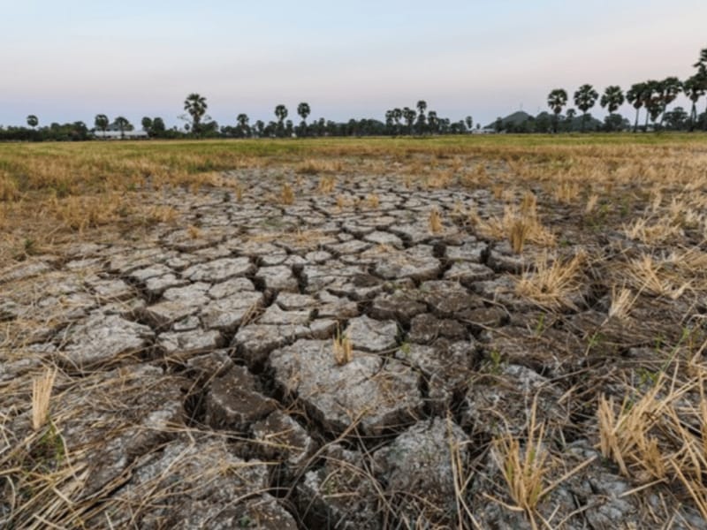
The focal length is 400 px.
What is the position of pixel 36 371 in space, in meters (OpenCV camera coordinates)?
(-1.32, 0.44, 1.68)

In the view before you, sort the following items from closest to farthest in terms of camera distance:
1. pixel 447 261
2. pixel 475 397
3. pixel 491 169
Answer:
pixel 475 397 < pixel 447 261 < pixel 491 169

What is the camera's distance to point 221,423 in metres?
1.43

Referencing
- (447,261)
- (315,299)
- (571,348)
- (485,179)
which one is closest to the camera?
(571,348)

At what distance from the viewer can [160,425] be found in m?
1.38

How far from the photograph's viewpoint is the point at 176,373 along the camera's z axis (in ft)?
5.56

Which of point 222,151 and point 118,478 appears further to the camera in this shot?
point 222,151

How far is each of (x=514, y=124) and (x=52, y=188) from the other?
83974 mm

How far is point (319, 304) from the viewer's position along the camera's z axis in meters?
2.30

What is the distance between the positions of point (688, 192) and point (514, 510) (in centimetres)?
645

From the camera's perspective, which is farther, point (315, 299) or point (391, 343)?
point (315, 299)

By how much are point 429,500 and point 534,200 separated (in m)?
3.73

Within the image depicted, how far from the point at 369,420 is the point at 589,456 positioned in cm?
67

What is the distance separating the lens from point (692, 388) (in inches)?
56.0

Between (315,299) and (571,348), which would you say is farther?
(315,299)

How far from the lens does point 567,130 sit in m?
78.0

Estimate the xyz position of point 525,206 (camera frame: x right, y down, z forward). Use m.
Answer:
(1.81, -0.62, 4.27)

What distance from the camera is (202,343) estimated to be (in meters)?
1.91

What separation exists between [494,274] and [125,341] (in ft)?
7.10

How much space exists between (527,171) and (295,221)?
18.4 feet

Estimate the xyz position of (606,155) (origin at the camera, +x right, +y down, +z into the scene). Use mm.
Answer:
(7103, -3062, 11352)

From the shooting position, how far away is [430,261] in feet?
9.53

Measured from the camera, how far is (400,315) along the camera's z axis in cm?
214
